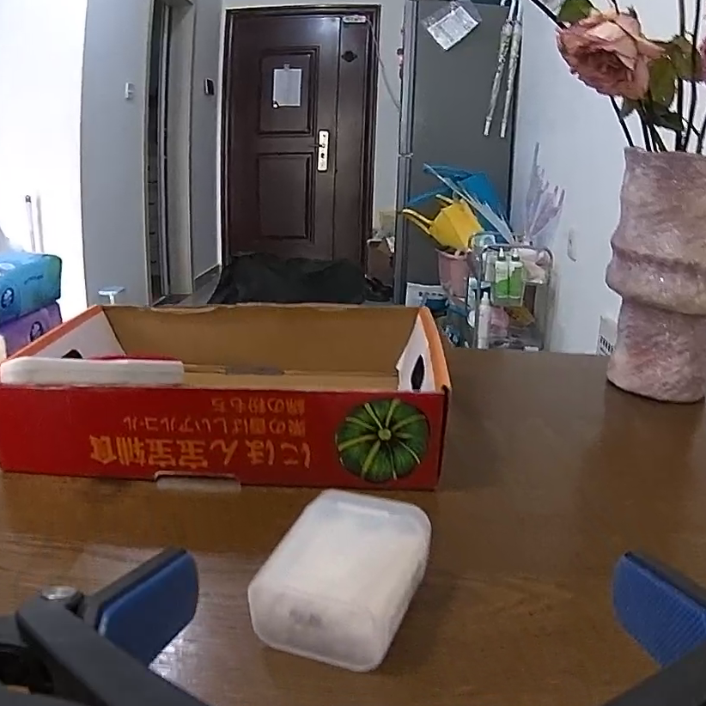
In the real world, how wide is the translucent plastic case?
2.7 inches.
